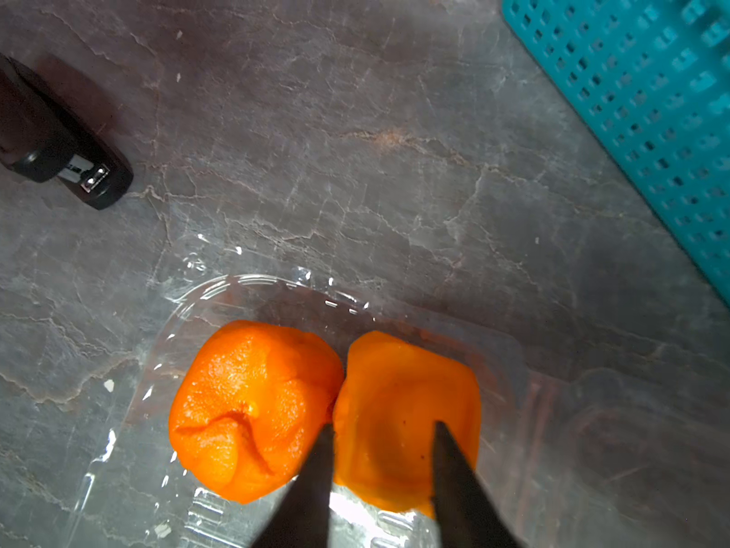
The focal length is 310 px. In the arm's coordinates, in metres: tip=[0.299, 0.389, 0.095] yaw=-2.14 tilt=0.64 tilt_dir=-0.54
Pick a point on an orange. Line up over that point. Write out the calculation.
Orange: at (406, 389)
Spot straight below the gripper: (381, 425)
Offset right in the image ≈ 0.010 m
Offset up in the image ≈ 0.011 m
Image right, in the arm's axes = (cos(yaw), sin(yaw)) = (cos(-2.14), sin(-2.14)) = (-0.539, -0.842)
Image up, in the arm's axes = (-sin(yaw), cos(yaw)) = (0.842, -0.539)
Move = offset right × image right + offset up × image up = 0.010 × (-0.539, -0.842) + 0.011 × (0.842, -0.539) = (0.004, -0.014) m
New position = tip + move = (0.299, 0.389) + (0.004, -0.014) = (0.303, 0.375) m
Distance to move = √(0.004² + (-0.014)²) = 0.015 m
Already lined up (within 0.02 m)? 0.015 < 0.02, so yes
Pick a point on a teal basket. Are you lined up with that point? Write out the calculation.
Teal basket: at (708, 94)
Spot straight below the gripper: (381, 425)
Offset right in the image ≈ 0.126 m
Offset up in the image ≈ 0.116 m
Image right, in the arm's axes = (cos(yaw), sin(yaw)) = (cos(-2.14), sin(-2.14)) = (-0.539, -0.842)
Image up, in the arm's axes = (-sin(yaw), cos(yaw)) = (0.842, -0.539)
Move = offset right × image right + offset up × image up = 0.126 × (-0.539, -0.842) + 0.116 × (0.842, -0.539) = (0.030, -0.169) m
New position = tip + move = (0.299, 0.389) + (0.030, -0.169) = (0.329, 0.220) m
Distance to move = √(0.030² + (-0.169)²) = 0.172 m
Lined up (within 0.02 m)? 0.172 ≥ 0.02, so no
